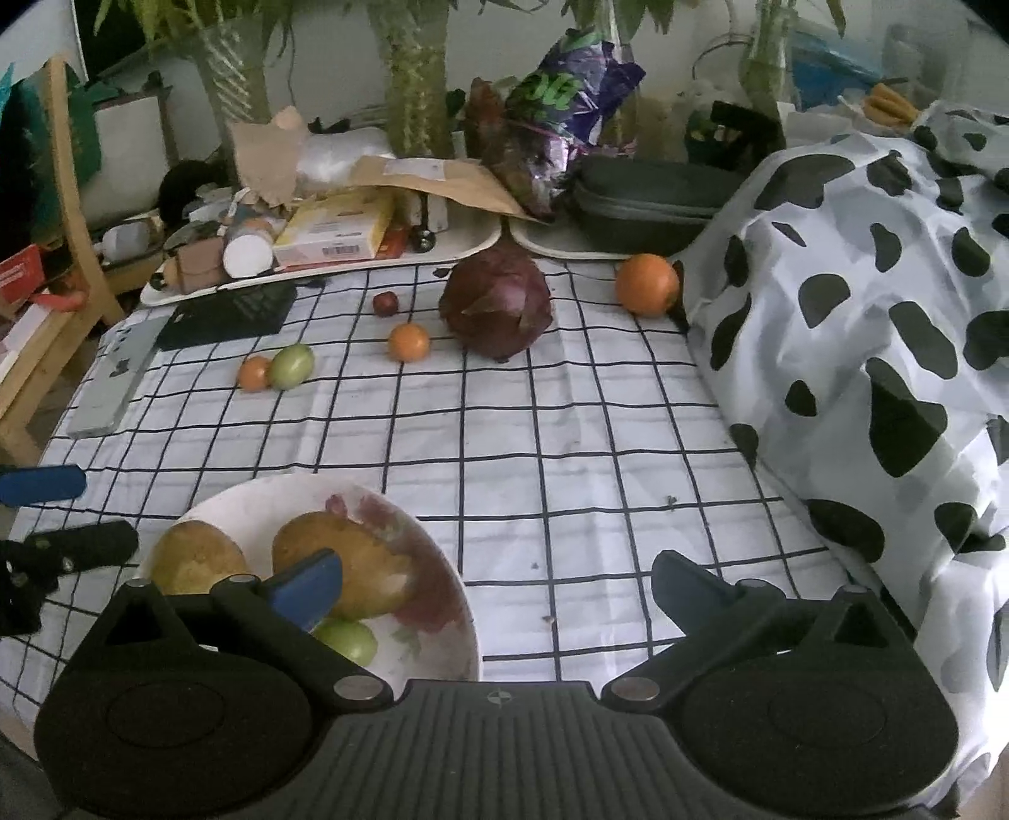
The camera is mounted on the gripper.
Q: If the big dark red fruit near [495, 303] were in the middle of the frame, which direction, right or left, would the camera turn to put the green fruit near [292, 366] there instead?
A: Left
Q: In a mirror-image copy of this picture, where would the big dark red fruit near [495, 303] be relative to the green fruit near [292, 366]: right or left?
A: Left
